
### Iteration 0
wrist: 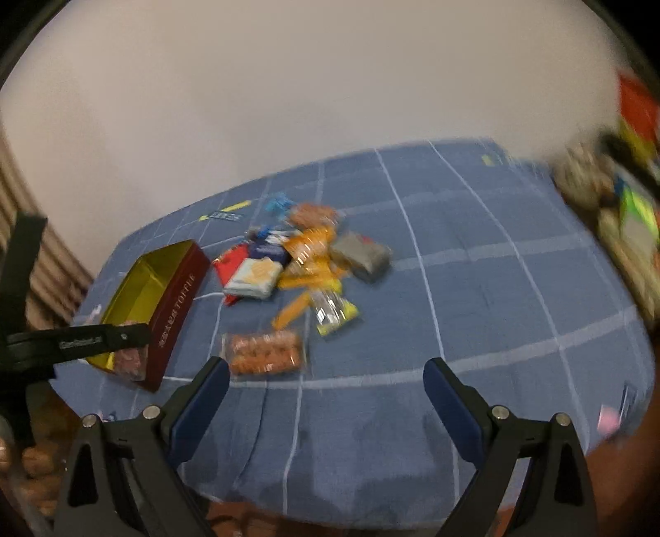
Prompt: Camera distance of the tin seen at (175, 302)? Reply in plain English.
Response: The depth is 301mm.

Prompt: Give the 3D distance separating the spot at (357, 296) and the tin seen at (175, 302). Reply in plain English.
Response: approx 239mm

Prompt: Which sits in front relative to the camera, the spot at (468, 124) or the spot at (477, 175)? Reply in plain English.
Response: The spot at (477, 175), by the look of it.


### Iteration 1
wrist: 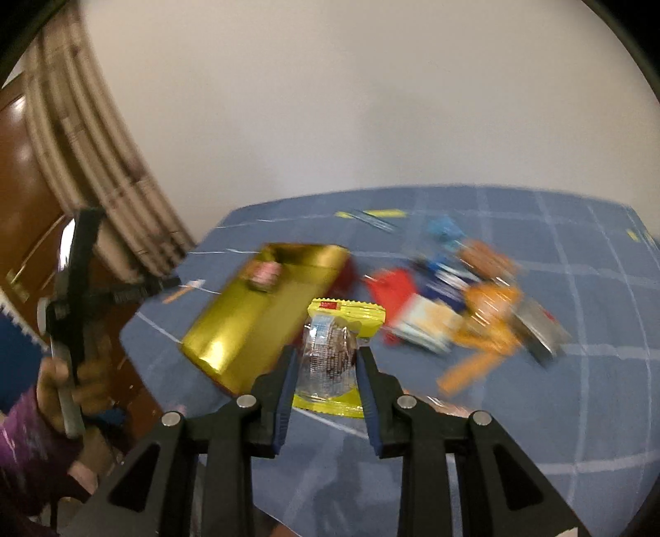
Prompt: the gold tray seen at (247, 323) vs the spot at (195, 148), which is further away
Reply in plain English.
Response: The spot at (195, 148) is deeper.

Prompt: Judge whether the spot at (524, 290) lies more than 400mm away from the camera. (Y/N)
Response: N.

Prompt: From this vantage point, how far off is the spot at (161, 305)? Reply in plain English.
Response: The spot at (161, 305) sits about 537mm away.


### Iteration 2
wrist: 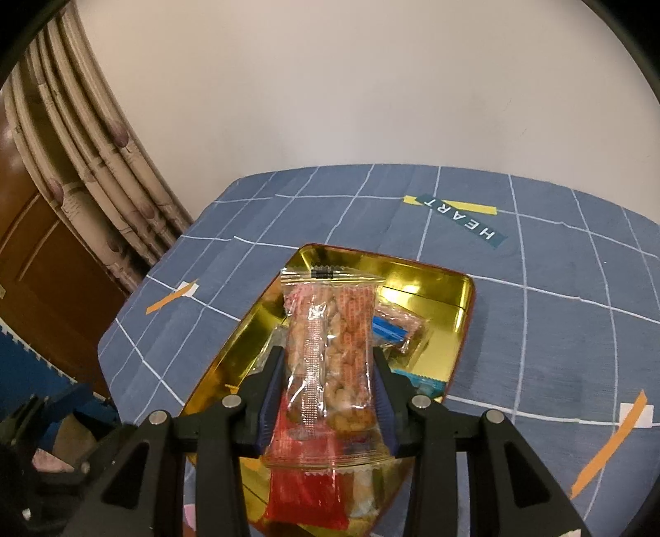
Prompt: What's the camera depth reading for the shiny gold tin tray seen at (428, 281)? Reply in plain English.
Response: Roughly 205mm.


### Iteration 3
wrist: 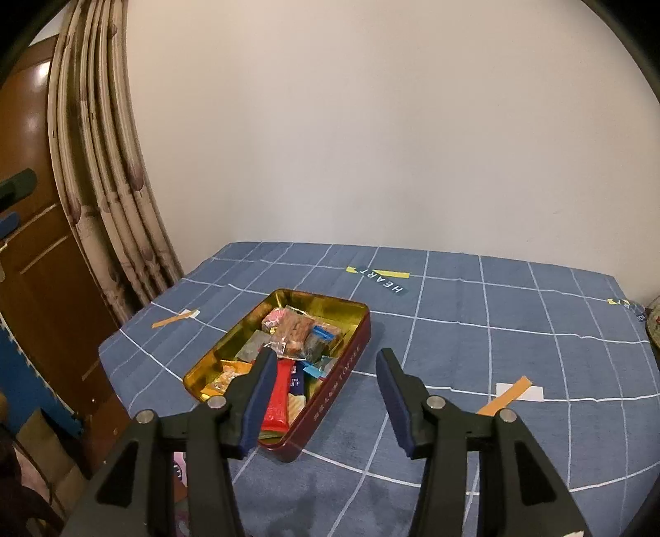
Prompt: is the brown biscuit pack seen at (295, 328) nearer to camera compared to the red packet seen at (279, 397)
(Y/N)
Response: N.

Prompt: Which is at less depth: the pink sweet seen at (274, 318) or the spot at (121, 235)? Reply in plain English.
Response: Going with the pink sweet seen at (274, 318).

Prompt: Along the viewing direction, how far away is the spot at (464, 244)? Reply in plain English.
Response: It's 508mm away.

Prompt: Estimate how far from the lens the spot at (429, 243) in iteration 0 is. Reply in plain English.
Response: Around 281mm.

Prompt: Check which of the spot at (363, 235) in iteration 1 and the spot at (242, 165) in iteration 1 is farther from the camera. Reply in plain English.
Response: Looks like the spot at (242, 165) in iteration 1.

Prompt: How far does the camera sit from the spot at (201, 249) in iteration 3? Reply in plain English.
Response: I'd say 967mm.

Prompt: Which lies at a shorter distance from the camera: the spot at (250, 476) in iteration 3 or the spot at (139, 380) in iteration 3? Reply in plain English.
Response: The spot at (250, 476) in iteration 3 is closer.

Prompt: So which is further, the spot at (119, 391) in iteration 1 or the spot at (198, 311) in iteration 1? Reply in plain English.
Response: I think the spot at (119, 391) in iteration 1.

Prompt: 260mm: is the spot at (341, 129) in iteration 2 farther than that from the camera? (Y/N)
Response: Y.

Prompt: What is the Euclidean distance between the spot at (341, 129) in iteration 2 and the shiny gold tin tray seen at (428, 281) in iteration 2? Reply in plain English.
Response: It comes to 355mm.

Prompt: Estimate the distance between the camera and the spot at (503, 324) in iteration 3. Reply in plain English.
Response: Roughly 325mm.

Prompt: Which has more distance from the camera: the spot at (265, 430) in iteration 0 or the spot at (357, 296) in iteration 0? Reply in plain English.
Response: That would be the spot at (357, 296) in iteration 0.

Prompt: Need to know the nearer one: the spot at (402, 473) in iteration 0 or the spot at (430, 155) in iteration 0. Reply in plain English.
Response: The spot at (402, 473) in iteration 0 sits closer.

